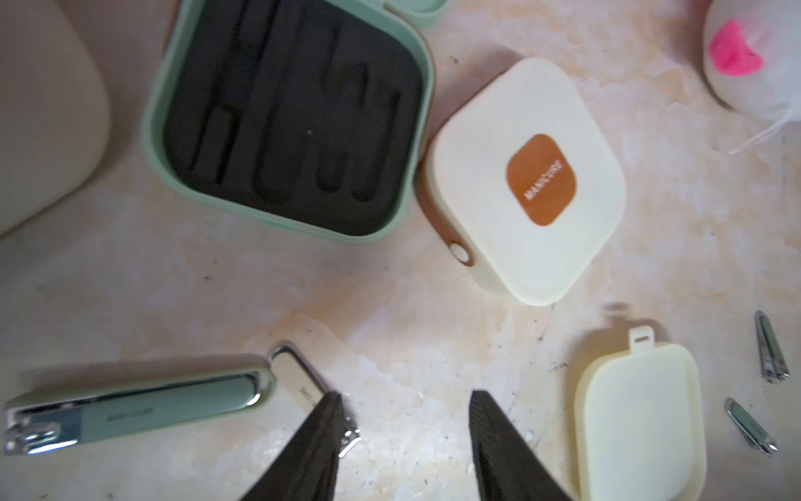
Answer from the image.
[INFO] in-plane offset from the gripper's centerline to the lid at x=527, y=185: 6 centimetres to the right, 5 centimetres up
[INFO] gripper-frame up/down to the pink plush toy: 10 centimetres up
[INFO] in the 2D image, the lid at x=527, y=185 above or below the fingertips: above
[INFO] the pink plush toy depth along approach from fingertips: 16 centimetres
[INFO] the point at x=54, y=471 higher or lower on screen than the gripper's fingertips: lower
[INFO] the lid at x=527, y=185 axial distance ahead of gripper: 8 centimetres
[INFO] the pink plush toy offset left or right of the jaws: 22 centimetres to the right
